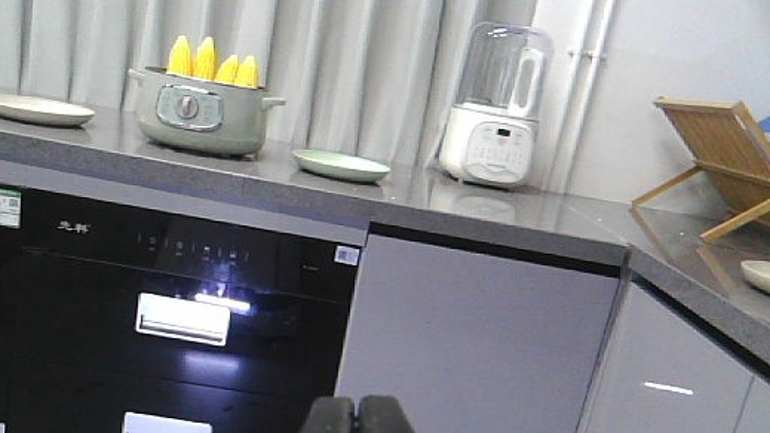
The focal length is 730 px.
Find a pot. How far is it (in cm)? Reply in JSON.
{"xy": [186, 113], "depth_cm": 131.9}
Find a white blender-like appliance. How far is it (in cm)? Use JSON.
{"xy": [493, 117], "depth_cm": 166.0}
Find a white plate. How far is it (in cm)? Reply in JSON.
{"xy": [5, 106], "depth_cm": 132.7}
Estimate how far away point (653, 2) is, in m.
1.785
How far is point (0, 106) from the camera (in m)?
1.329
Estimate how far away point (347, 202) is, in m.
1.264
